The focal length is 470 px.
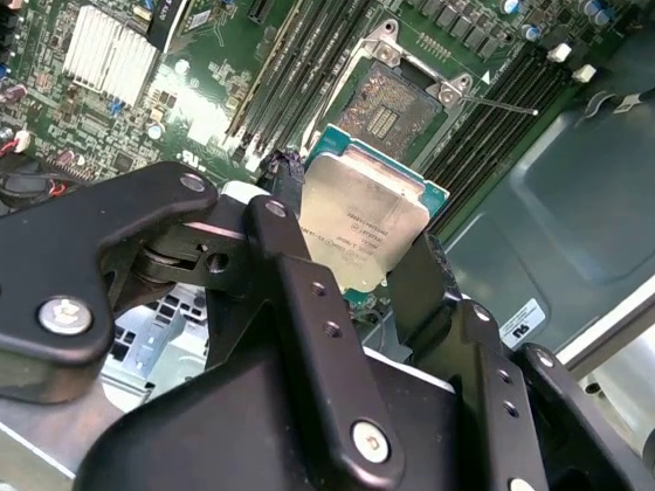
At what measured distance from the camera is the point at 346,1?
25.8cm

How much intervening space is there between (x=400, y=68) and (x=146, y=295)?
0.742 ft

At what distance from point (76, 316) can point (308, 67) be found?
0.241 m

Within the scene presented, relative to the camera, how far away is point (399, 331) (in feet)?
0.468

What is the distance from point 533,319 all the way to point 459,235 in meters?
0.108

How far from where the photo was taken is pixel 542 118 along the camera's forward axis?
293 mm

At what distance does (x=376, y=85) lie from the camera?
11.08 inches

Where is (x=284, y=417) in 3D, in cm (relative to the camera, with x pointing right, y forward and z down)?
(-0.6, 7.0, 2.6)

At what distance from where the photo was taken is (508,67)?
0.276m

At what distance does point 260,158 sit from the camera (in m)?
0.298

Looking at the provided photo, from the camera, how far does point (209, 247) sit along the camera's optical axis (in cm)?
10.4

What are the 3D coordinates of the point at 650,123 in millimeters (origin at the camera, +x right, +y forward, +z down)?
(159, 229, -60)

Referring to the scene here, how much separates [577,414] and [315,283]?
0.065 metres

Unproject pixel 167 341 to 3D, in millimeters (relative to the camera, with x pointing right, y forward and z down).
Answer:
(-100, 288, 61)

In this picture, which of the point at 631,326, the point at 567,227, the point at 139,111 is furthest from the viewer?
the point at 139,111

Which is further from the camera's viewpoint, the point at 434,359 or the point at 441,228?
the point at 441,228

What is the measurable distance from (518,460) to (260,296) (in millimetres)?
55

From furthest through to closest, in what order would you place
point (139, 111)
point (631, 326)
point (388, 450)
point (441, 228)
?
point (441, 228), point (139, 111), point (631, 326), point (388, 450)

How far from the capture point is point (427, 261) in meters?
0.146

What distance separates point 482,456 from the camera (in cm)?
7.5

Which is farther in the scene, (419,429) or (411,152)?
(411,152)

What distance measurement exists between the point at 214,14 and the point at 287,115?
6.9 cm

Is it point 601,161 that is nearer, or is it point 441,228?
point 601,161
